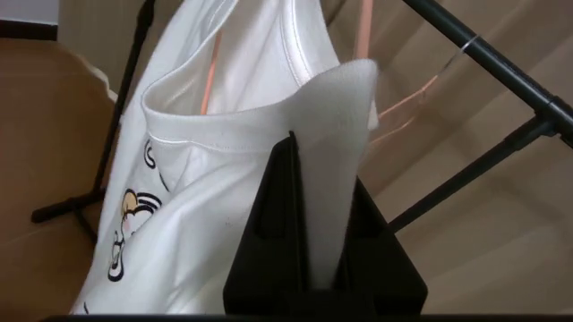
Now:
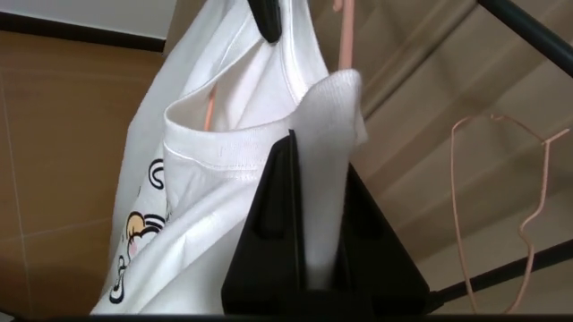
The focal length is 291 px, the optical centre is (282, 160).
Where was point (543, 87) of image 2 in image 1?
[430, 43]
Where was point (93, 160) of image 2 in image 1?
out of view
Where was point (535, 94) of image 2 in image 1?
[425, 50]
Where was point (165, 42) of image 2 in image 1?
[57, 28]
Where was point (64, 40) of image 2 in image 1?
out of view
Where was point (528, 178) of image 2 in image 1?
[428, 128]
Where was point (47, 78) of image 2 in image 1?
out of view
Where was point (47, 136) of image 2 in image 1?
out of view
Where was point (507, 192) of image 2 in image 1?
[413, 144]
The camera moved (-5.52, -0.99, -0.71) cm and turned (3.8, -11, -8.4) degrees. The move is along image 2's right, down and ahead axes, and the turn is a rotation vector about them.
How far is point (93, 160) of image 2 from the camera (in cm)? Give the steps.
Same point in image 1: out of view, so can't triangulate
Depth by eye: about 116.3 cm
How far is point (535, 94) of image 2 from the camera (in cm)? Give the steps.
Same point in image 1: (425, 50)
Lens distortion: too large to triangulate
Depth by eye: about 58.8 cm
